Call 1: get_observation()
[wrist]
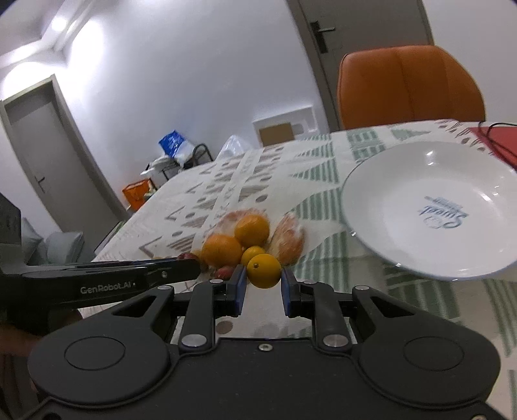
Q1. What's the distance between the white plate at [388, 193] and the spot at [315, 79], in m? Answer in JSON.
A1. {"answer_m": 1.5}

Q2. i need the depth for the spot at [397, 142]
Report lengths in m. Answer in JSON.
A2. {"answer_m": 0.3}

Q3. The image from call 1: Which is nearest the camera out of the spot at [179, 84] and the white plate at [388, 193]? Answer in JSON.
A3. {"answer": "white plate at [388, 193]"}

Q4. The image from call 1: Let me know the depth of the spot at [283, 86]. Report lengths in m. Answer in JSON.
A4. {"answer_m": 1.5}

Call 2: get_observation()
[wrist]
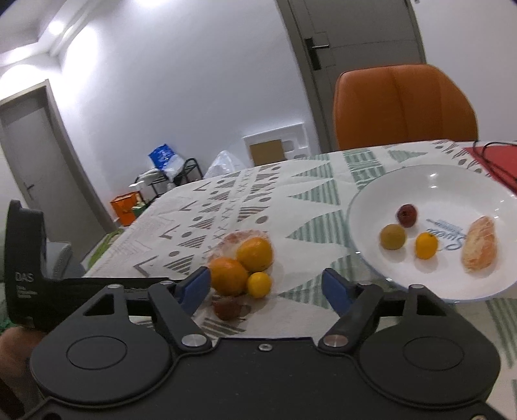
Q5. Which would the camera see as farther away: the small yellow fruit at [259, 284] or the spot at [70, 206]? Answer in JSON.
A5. {"answer": "spot at [70, 206]"}

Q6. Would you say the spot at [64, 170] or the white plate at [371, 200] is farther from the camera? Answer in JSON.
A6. {"answer": "spot at [64, 170]"}

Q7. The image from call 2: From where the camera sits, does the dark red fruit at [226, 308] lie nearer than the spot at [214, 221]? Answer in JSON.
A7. {"answer": true}

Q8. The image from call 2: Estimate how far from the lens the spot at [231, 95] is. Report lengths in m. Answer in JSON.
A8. {"answer_m": 1.6}

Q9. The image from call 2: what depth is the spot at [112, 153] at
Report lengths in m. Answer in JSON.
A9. {"answer_m": 2.1}

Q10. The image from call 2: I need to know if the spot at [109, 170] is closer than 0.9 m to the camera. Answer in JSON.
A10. {"answer": false}

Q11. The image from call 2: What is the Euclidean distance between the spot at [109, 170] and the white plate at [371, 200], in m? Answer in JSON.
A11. {"answer_m": 2.7}

